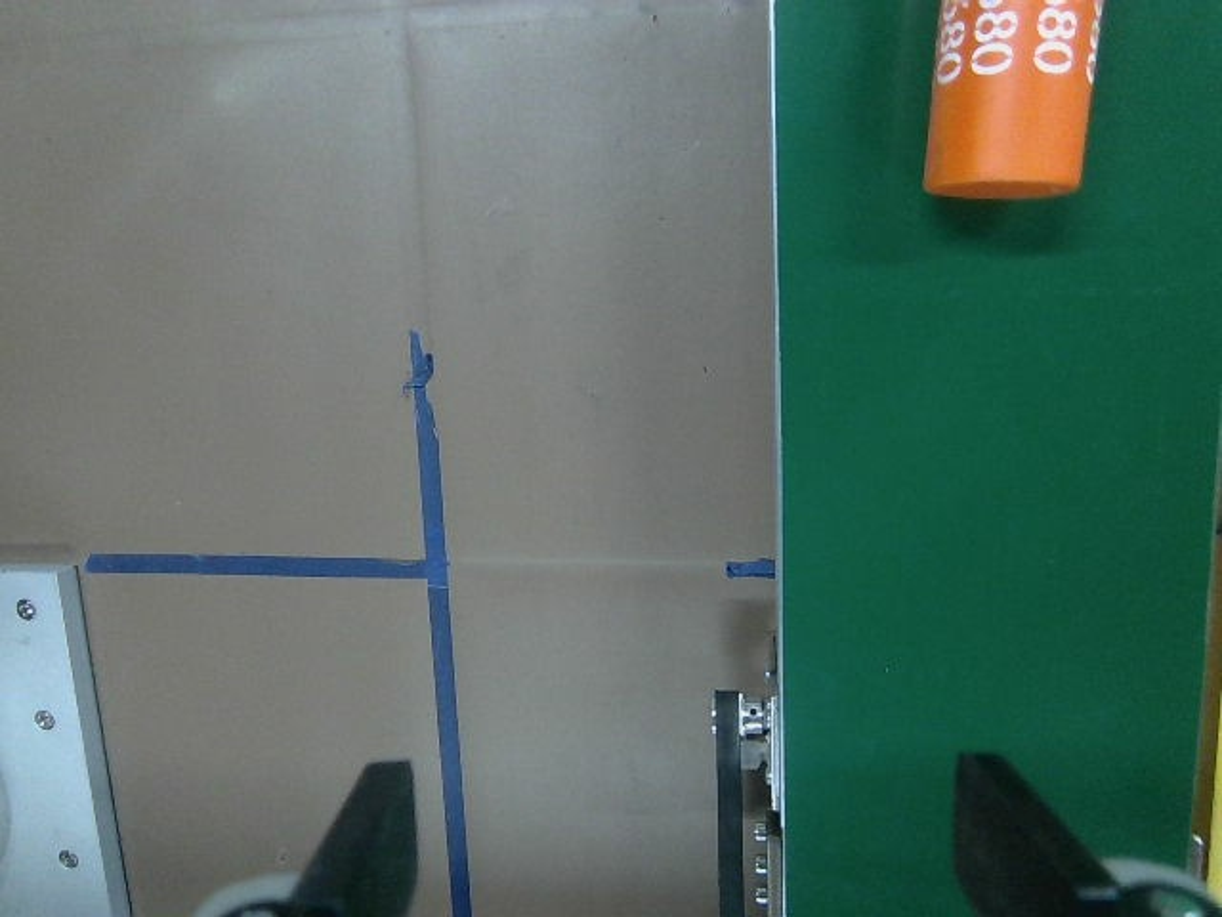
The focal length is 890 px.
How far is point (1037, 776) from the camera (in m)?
0.327
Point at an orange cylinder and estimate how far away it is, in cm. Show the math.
Position in the image: (1012, 58)
Opposite edges: (932, 90), (1090, 104)
Span in pixels = √((1090 - 932)² + (104 - 90)²) = 159 px
Actual span ≈ 4.5 cm
Depth = focal length · actual span / span in pixels = 890 · 4.5 / 159 = 25.2 cm
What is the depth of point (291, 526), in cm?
43.0
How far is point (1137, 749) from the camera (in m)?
0.320
